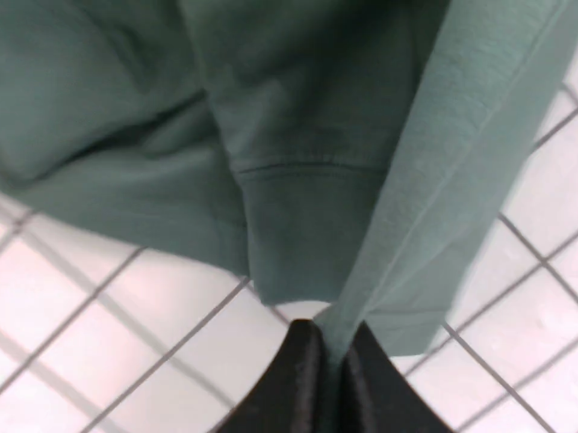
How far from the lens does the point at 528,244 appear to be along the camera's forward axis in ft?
0.722

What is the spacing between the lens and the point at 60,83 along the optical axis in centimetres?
20.3

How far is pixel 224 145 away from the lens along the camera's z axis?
20.7cm

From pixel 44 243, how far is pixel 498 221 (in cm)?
18.6

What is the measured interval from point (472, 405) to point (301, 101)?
0.157 m

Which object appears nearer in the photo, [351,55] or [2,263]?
[351,55]

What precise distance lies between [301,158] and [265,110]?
0.071 ft

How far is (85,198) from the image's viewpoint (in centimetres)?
21.7

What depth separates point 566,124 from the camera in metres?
0.204

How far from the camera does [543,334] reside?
0.761ft

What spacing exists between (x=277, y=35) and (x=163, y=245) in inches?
3.69

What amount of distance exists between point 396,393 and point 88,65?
169 mm

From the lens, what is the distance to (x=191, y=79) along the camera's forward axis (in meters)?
0.204

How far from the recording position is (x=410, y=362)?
23.8 centimetres

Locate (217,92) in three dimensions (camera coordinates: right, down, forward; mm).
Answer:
(-26, -45, 198)

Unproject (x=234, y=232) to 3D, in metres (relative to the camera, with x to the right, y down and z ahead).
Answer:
(-0.022, 0.006, 0.221)

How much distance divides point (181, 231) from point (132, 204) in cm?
2.1

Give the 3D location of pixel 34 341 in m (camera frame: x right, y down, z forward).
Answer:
(-0.111, 0.055, 0.243)

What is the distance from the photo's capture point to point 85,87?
0.202 meters
